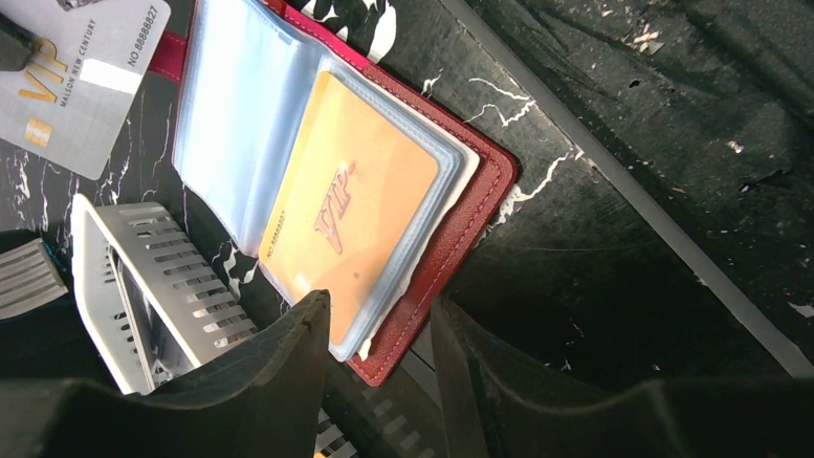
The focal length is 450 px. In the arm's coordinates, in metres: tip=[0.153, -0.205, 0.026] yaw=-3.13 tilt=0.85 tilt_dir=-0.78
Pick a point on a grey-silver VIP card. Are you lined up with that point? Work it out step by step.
Grey-silver VIP card: at (52, 107)
Going straight down, the gripper lands at: (386, 298)
Gap right in the image: about -0.133 m
Gap up in the image: about 0.061 m
Image right, in the arm's axes = (cos(yaw), sin(yaw)) = (cos(-3.13), sin(-3.13)) = (-1.000, -0.012)
Image up, in the arm's axes = (-sin(yaw), cos(yaw)) = (0.012, -1.000)
Move = gap right * image right + gap up * image up = -0.133 * (-1.000, -0.012) + 0.061 * (0.012, -1.000) = (0.134, -0.059) m
Target = tip + move = (0.153, -0.205) + (0.134, -0.059) = (0.287, -0.264) m
Distance to move = sqrt(0.134^2 + (-0.059)^2) = 0.146 m
Lined up (within 0.02 m)? 0.146 >= 0.02, so no
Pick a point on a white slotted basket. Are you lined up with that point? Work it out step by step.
White slotted basket: at (133, 229)
Going straight down, the gripper lands at: (386, 298)
Gap right in the image: about -0.153 m
Gap up in the image: about 0.000 m
Image right, in the arm's axes = (cos(yaw), sin(yaw)) = (cos(-3.13), sin(-3.13)) = (-1.000, -0.012)
Image up, in the arm's axes = (-sin(yaw), cos(yaw)) = (0.012, -1.000)
Move = gap right * image right + gap up * image up = -0.153 * (-1.000, -0.012) + 0.000 * (0.012, -1.000) = (0.153, 0.002) m
Target = tip + move = (0.153, -0.205) + (0.153, 0.002) = (0.306, -0.203) m
Distance to move = sqrt(0.153^2 + 0.002^2) = 0.153 m
Lined up (within 0.02 m)? 0.153 >= 0.02, so no
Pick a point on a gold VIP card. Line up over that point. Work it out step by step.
Gold VIP card: at (361, 171)
Going straight down, the gripper lands at: (386, 298)
Gap right in the image: about -0.010 m
Gap up in the image: about 0.041 m
Image right, in the arm's axes = (cos(yaw), sin(yaw)) = (cos(-3.13), sin(-3.13)) = (-1.000, -0.012)
Image up, in the arm's axes = (-sin(yaw), cos(yaw)) = (0.012, -1.000)
Move = gap right * image right + gap up * image up = -0.010 * (-1.000, -0.012) + 0.041 * (0.012, -1.000) = (0.010, -0.041) m
Target = tip + move = (0.153, -0.205) + (0.010, -0.041) = (0.163, -0.246) m
Distance to move = sqrt(0.010^2 + (-0.041)^2) = 0.042 m
Lined up to begin with (within 0.02 m)? 0.042 >= 0.02, so no
